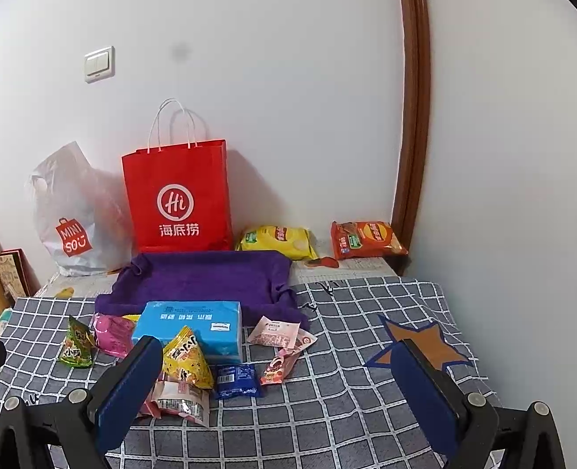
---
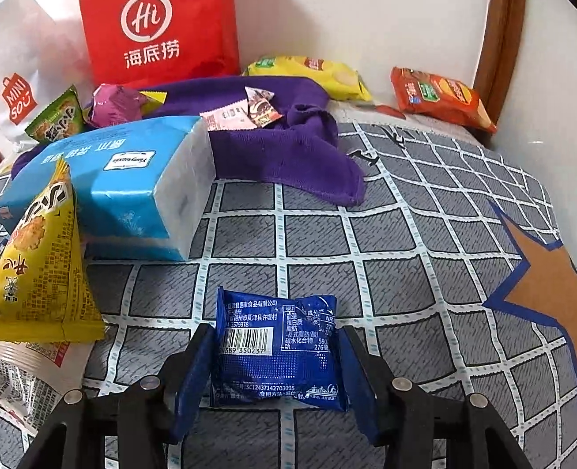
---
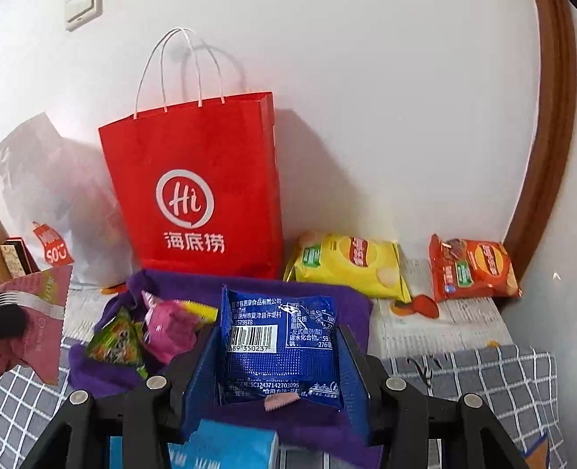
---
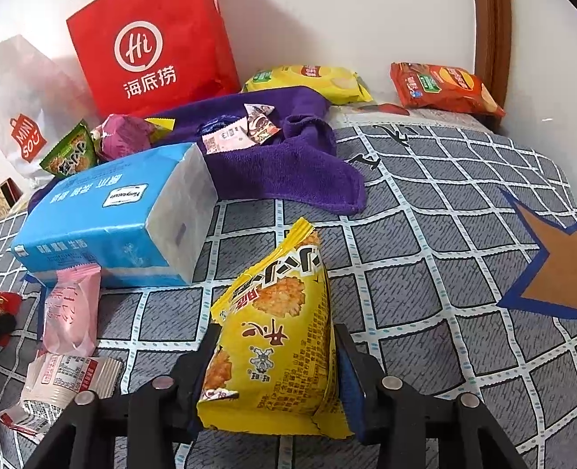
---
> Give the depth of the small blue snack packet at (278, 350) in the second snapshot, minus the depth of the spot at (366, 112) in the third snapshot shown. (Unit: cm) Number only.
-25.5
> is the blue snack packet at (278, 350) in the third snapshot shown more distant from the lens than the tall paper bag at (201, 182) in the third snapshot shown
No
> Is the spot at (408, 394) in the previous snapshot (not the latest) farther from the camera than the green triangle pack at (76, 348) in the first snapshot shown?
No
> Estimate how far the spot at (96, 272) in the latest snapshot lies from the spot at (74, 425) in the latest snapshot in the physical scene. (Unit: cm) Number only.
11.3
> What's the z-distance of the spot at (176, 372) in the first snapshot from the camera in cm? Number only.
28.0
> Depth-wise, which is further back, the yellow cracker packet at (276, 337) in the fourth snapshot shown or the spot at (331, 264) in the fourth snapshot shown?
spot at (331, 264) in the fourth snapshot shown
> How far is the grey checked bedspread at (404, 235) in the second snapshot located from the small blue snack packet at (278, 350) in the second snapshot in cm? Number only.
10.9
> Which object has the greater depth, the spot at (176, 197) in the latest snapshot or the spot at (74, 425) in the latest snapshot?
spot at (176, 197) in the latest snapshot
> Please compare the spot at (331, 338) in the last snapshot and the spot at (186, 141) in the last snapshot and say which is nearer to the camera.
spot at (331, 338) in the last snapshot
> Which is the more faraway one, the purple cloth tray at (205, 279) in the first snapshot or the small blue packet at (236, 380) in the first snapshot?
purple cloth tray
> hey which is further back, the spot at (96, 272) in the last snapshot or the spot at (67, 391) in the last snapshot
spot at (96, 272) in the last snapshot
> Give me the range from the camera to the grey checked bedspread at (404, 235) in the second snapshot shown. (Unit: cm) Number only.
16.2
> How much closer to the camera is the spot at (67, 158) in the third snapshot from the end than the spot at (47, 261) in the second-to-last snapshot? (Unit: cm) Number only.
22.4
